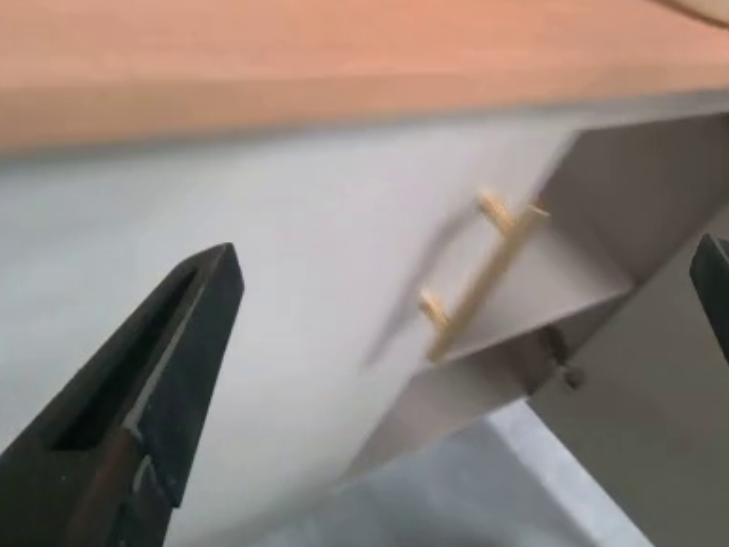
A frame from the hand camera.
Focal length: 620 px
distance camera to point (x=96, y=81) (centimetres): 15.8
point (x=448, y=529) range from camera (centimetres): 93.1
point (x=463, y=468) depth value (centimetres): 99.5
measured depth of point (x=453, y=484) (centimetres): 97.5
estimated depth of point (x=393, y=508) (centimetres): 92.0
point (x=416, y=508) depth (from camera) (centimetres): 93.1
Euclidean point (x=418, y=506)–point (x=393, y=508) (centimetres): 4.1
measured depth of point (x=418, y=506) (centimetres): 93.4
